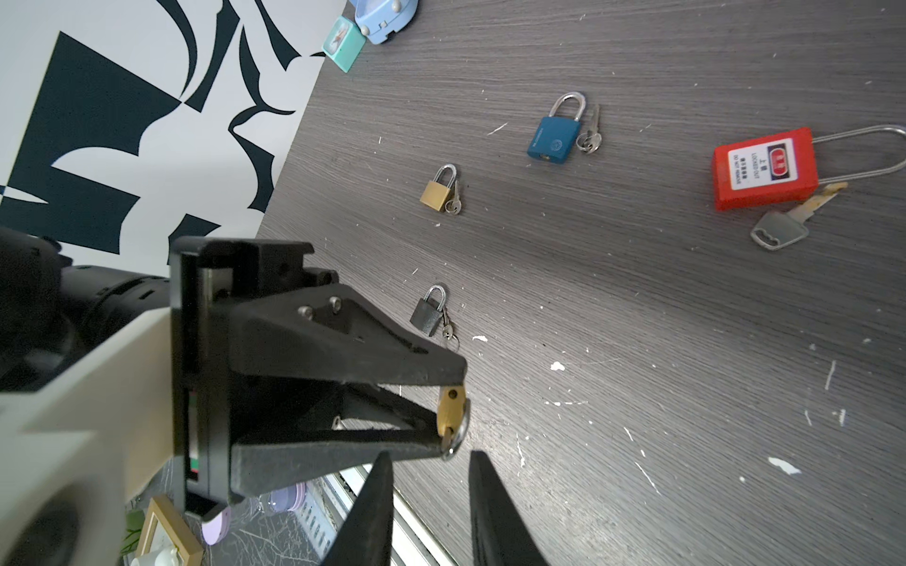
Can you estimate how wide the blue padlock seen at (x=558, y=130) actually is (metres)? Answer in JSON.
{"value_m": 0.037}
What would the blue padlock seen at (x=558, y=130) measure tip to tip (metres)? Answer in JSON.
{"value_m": 0.069}
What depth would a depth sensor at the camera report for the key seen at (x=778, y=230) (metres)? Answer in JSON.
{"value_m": 0.209}
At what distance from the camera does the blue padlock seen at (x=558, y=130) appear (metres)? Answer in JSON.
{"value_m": 0.295}
